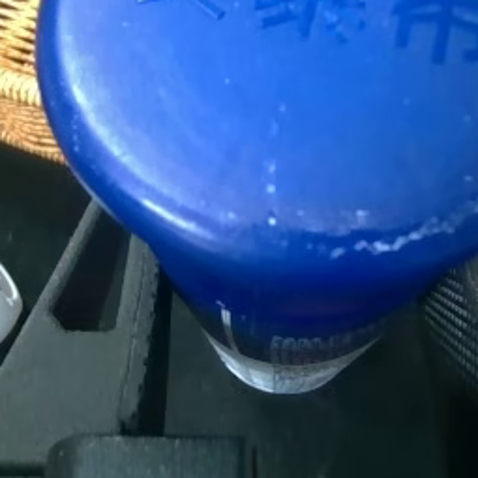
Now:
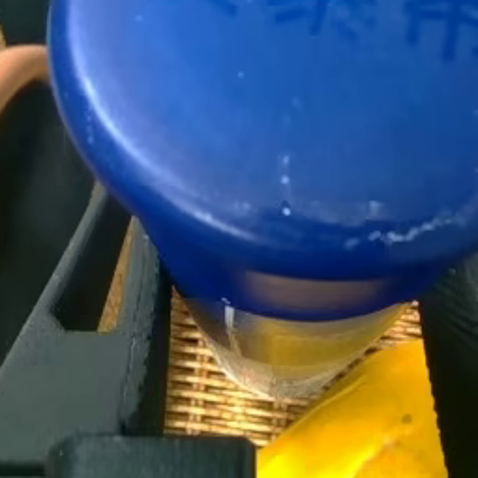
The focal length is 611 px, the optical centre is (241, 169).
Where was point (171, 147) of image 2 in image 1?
moved
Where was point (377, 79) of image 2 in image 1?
moved
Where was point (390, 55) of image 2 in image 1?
moved
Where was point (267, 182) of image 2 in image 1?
moved
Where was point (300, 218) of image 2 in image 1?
moved
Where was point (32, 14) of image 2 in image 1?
out of view
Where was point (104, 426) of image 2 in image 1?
on the gripper
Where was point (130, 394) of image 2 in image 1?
on the gripper
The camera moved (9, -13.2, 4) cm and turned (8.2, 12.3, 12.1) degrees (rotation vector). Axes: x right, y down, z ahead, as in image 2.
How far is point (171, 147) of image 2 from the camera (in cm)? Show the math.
In image 1: it moved, so can't triangulate
Depth ≈ 5.4 cm
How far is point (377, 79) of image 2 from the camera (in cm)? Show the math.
In image 1: it moved, so can't triangulate
Depth ≈ 5.5 cm
